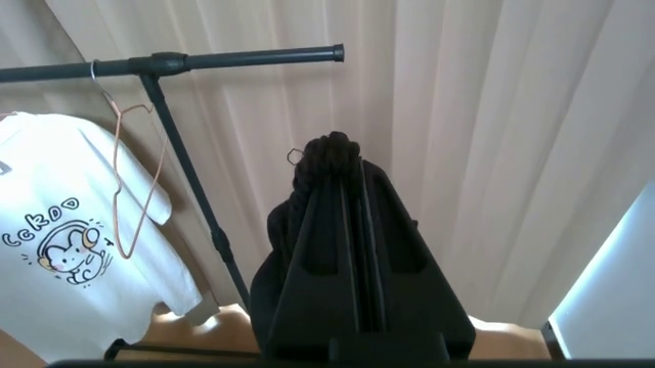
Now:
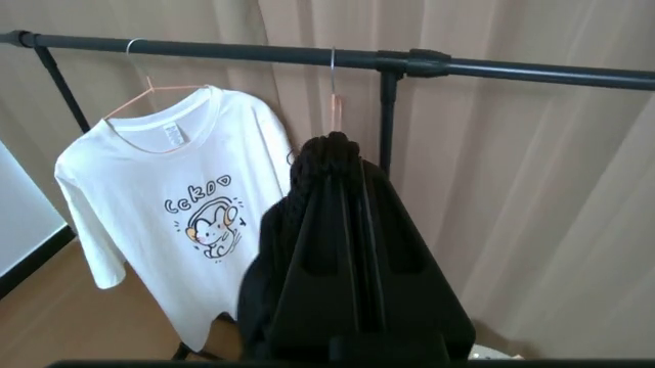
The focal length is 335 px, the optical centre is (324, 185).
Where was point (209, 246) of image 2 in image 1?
[70, 272]
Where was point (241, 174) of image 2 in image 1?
[88, 195]
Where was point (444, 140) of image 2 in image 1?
[275, 130]
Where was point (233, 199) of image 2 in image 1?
[90, 221]
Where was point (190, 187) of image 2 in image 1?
[28, 216]
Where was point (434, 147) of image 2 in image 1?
[267, 138]
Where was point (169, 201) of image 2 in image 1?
[6, 235]
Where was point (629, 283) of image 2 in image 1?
[457, 223]
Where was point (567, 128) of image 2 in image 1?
[359, 102]
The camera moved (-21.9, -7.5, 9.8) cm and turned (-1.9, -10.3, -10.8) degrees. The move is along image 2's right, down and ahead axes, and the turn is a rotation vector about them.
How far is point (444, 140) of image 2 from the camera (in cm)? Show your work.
In image 1: (275, 130)
Lens distortion: small
Corrected for the turn = (275, 130) rotated by (1.9, 10.3, 10.8) degrees = (347, 116)
Shift in x = 347 - 444 = -97 px
Pixels from centre = 347 - 324 = 23 px
Depth = (focal length * move right - pixels from centre * move ahead) / shift = (335 * (-21.9) - 23 * 9.8) / (-97) = (-7336.5 - 225.4) / (-97) = -7561.9 / (-97) = 78.0 cm
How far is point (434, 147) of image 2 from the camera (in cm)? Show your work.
In image 1: (267, 138)
Lens distortion: small
Corrected for the turn = (267, 138) rotated by (1.9, 10.3, 10.8) degrees = (338, 123)
Shift in x = 338 - 434 = -96 px
Pixels from centre = 338 - 324 = 14 px
Depth = (focal length * move right - pixels from centre * move ahead) / shift = (335 * (-21.9) - 14 * 9.8) / (-96) = (-7336.5 - 137.2) / (-96) = -7473.7 / (-96) = 77.9 cm
